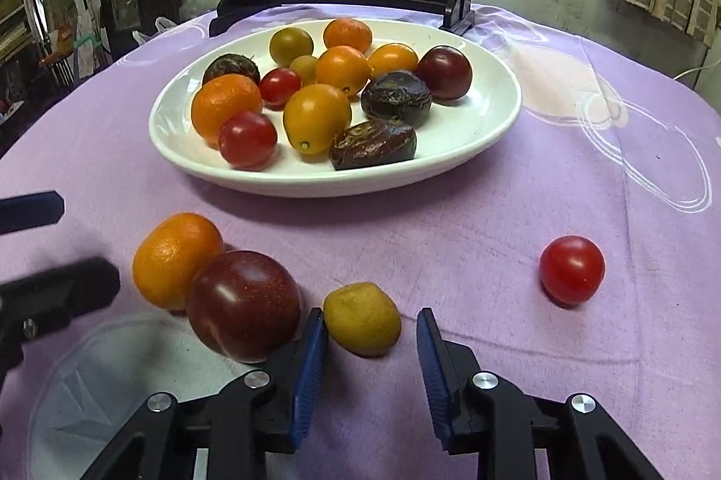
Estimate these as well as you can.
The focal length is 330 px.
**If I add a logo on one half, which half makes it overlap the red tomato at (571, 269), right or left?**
right

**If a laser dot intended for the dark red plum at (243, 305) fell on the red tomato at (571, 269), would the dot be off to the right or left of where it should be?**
right

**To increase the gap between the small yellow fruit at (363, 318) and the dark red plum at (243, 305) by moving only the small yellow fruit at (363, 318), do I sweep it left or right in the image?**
right

